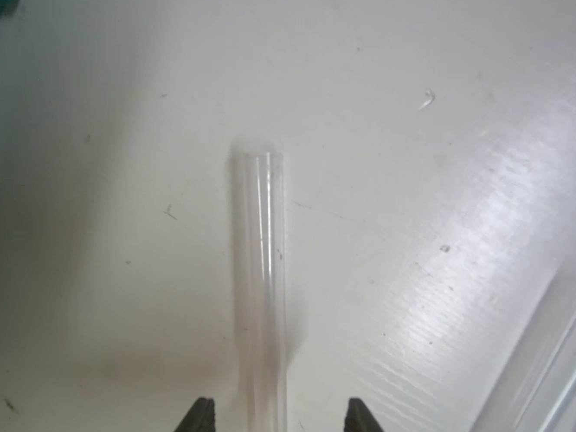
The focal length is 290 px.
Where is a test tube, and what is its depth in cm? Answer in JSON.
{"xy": [259, 166], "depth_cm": 11.2}
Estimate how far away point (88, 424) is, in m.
0.141
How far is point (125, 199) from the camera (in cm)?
11.8
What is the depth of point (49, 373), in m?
0.137
